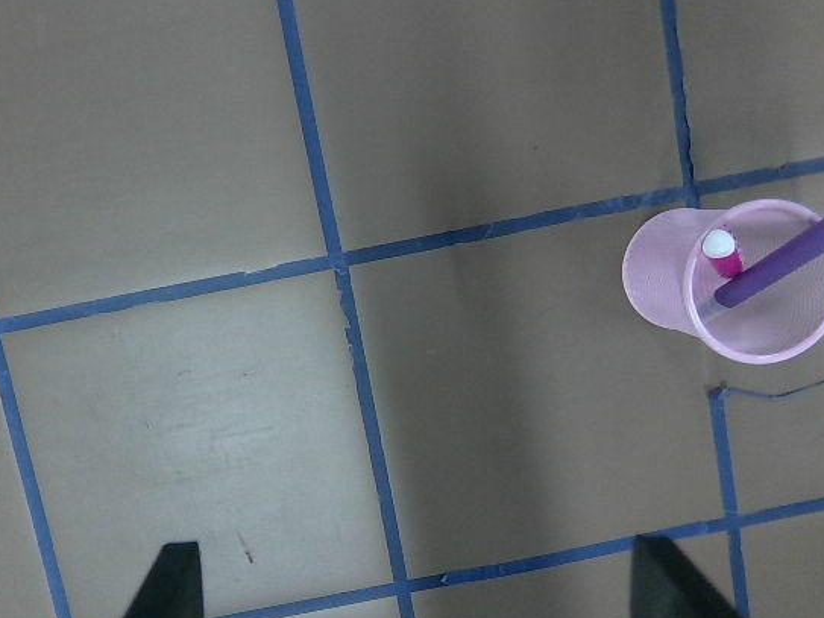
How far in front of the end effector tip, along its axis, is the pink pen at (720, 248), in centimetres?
21.3 cm

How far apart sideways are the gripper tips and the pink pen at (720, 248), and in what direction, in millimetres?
173 mm to the right

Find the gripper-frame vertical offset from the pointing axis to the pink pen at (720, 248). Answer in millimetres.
61 mm up

